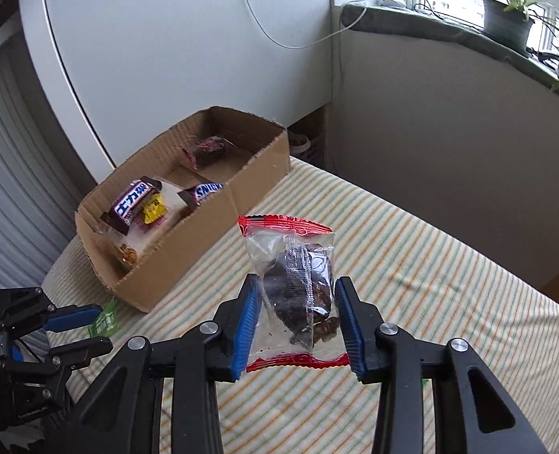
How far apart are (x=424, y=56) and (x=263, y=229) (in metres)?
0.578

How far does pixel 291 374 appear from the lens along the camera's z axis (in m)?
0.175

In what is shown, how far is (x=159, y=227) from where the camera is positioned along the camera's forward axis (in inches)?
9.18

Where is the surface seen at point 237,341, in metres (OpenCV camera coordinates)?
(-0.015, 0.038, 0.075)

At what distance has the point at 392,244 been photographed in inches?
9.06

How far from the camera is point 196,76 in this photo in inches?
14.12

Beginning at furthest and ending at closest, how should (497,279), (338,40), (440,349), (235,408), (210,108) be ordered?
(338,40) → (210,108) → (497,279) → (235,408) → (440,349)

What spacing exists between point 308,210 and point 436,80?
1.577 ft

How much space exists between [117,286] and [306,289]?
16.7 centimetres

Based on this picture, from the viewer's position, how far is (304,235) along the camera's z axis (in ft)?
0.412

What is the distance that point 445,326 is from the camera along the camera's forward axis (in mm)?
172

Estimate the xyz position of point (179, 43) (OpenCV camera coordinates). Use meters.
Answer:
(-0.171, -0.300, 0.295)

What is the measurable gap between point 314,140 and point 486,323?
0.738 m

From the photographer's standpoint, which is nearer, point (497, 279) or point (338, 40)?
point (497, 279)

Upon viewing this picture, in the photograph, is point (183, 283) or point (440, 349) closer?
point (440, 349)

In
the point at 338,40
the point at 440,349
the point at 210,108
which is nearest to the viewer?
the point at 440,349

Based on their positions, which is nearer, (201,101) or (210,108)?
(210,108)

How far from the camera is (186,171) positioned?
1.105ft

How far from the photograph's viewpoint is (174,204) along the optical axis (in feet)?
0.823

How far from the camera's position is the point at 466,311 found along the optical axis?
0.174 m

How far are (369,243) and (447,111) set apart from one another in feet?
1.548

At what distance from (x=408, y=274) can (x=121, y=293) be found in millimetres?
265

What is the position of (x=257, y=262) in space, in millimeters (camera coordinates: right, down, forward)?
(-11, 17, 114)
